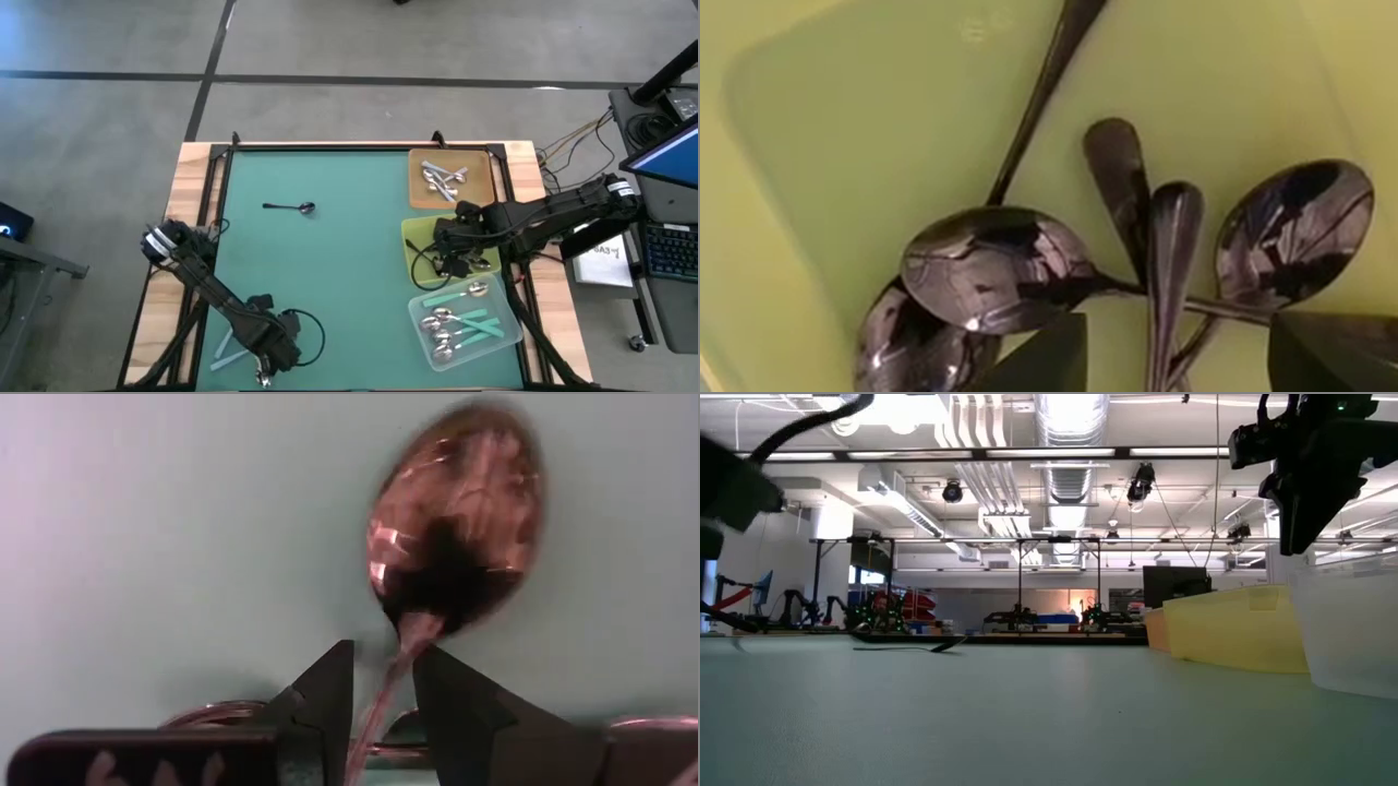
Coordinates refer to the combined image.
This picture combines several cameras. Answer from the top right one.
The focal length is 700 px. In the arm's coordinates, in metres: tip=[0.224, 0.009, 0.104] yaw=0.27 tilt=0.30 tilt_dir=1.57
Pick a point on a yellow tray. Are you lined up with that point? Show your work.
Yellow tray: at (703, 86)
Where the gripper would land: (1137, 273)
Error right in the image ≈ -0.120 m
Error up in the image ≈ 0.052 m
Image right, in the arm's axes = (cos(yaw), sin(yaw)) = (cos(0.27), sin(0.27)) = (0.964, 0.267)
Image up, in the arm's axes = (-sin(yaw), cos(yaw)) = (-0.267, 0.964)
Move = error right × image right + error up × image up = -0.120 × (0.964, 0.267) + 0.052 × (-0.267, 0.964) = (-0.130, 0.018) m
Target = tip + move = (0.224, 0.009) + (-0.130, 0.018) = (0.094, 0.027) m
Distance to move = √((-0.130)² + 0.018²) = 0.131 m
Lined up (within 0.02 m)? 0.131 ≥ 0.02, so no
